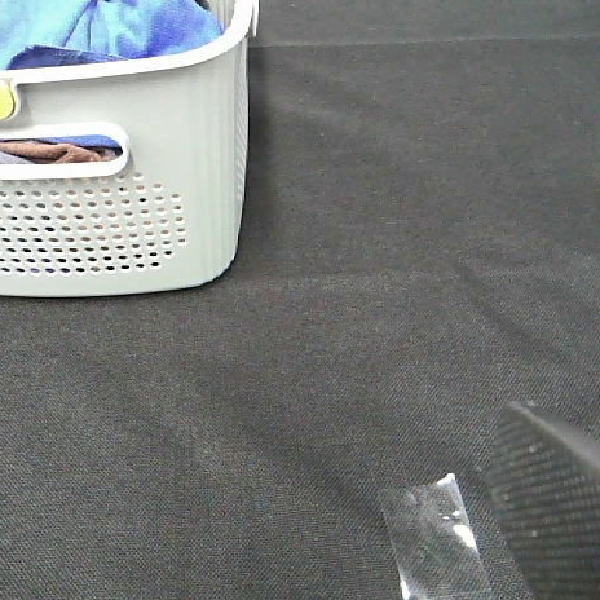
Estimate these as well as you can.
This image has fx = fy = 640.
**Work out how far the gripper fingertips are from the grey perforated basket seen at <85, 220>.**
30.4 centimeters

